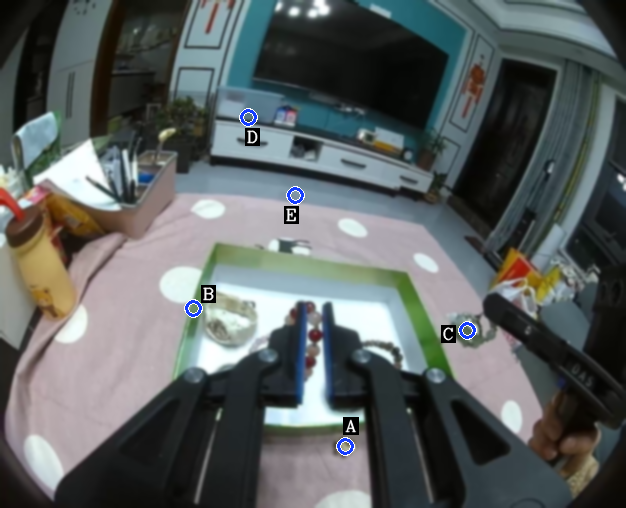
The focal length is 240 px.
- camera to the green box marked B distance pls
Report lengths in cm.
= 20.3
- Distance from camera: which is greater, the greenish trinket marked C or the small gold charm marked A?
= small gold charm
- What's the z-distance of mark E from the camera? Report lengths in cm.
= 162.5
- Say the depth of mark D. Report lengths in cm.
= 153.4
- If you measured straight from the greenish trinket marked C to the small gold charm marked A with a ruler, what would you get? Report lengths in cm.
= 16.6
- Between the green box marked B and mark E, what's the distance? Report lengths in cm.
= 148.1
